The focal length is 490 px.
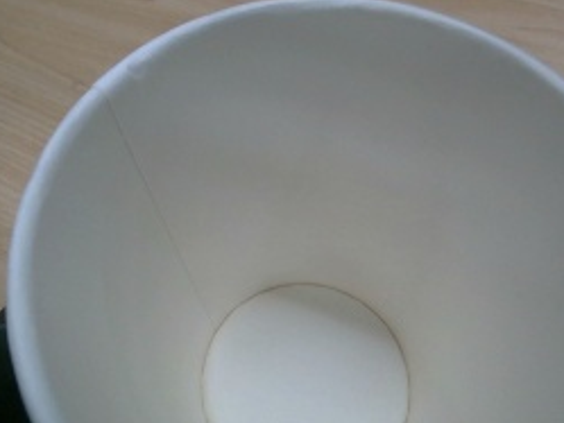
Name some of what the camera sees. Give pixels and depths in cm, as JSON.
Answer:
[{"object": "white paper cup", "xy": [356, 261], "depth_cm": 12.4}]

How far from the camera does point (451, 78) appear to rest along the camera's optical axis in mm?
83

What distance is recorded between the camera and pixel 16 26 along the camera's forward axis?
22.8 centimetres

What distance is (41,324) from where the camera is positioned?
0.061 m

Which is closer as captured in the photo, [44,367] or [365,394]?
[44,367]

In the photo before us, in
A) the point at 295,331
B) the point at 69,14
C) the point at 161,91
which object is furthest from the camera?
the point at 69,14

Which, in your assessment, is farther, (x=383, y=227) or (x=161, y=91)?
(x=383, y=227)

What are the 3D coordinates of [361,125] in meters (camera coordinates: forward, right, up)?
(0.093, 0.015, 0.016)

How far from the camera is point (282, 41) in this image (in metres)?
0.084

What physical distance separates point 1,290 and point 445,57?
0.491 feet

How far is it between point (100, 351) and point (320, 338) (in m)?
0.070

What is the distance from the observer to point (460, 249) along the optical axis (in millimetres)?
97

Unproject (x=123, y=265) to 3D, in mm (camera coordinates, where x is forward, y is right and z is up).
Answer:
(84, -27, -9)

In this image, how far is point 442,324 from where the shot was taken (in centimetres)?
10.5

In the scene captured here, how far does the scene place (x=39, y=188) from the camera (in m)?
0.066

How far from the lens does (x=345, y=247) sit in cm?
12.1

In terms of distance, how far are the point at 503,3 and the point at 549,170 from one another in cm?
20.3

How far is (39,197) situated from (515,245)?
77mm
